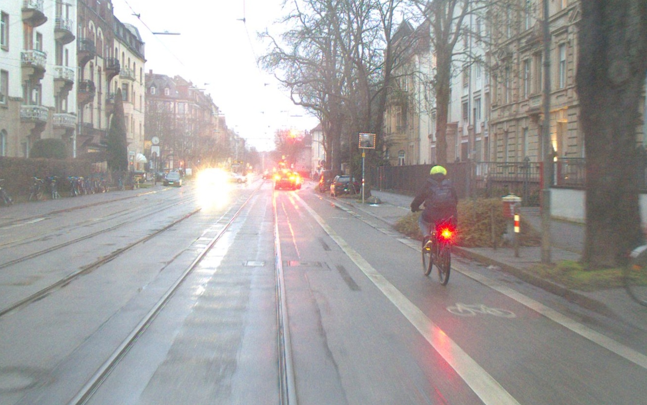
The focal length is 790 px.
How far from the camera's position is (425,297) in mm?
10358

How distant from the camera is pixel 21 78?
2038 inches

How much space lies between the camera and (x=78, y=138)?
68.3m

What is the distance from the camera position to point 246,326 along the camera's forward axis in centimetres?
810

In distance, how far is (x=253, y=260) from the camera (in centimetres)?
1413

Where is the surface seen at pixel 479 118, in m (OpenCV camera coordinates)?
(11.49, -5.89, 58.79)

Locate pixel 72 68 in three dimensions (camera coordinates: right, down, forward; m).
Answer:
(-21.06, -10.72, 65.80)

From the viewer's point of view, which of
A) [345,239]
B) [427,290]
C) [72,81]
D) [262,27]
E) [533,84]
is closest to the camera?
[427,290]

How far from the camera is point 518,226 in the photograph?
59.7 ft

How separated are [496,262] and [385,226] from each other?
10.7 m

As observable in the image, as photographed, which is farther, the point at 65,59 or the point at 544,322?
the point at 65,59

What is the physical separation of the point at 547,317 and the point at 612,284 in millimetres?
1967

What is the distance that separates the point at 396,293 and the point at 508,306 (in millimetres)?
1432

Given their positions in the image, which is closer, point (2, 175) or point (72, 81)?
point (2, 175)

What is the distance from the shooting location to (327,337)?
7629mm

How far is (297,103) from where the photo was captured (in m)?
63.4

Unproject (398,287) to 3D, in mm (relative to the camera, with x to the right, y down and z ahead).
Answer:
(1043, 1122, 11122)

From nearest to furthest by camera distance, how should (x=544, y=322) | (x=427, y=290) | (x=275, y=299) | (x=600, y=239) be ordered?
(x=544, y=322) → (x=275, y=299) → (x=427, y=290) → (x=600, y=239)

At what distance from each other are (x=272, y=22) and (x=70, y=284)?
49686mm

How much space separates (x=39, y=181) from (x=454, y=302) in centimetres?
2943

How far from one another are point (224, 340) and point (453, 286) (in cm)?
498

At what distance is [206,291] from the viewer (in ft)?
33.8

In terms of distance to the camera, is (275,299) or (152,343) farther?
(275,299)
